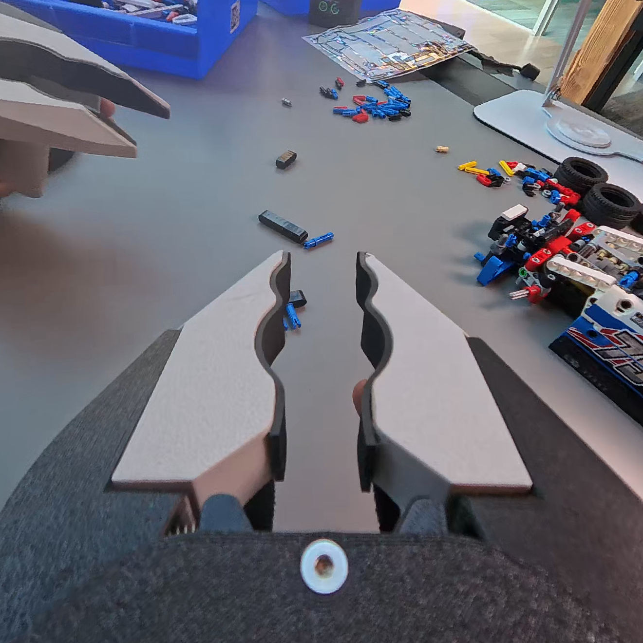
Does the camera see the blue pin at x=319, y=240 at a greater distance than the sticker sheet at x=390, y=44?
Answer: no
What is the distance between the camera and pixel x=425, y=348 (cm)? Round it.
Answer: approx. 9 cm
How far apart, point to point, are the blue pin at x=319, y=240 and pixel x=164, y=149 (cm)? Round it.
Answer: approx. 17 cm
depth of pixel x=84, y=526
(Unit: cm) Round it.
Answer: approx. 6 cm
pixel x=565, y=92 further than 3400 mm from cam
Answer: no
